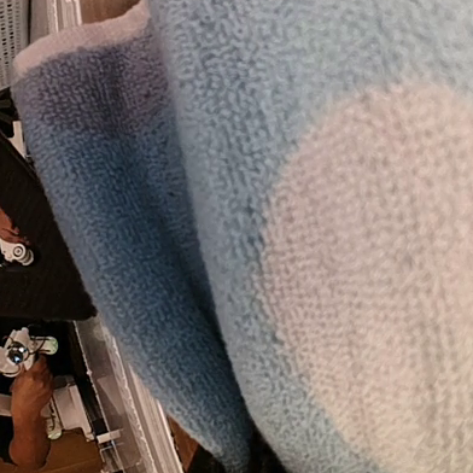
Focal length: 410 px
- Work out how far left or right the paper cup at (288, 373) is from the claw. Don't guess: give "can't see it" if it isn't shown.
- can't see it
